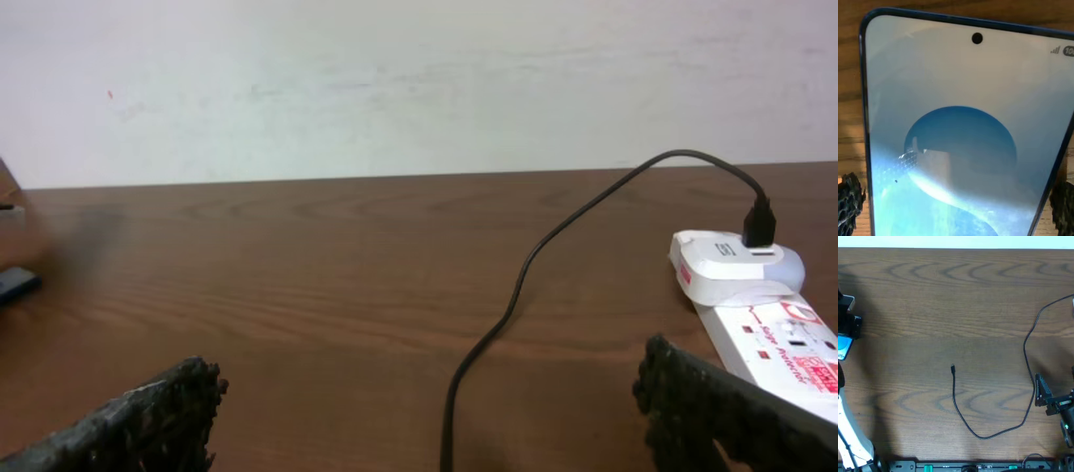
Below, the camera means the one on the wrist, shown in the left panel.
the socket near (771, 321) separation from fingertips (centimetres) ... 30.0
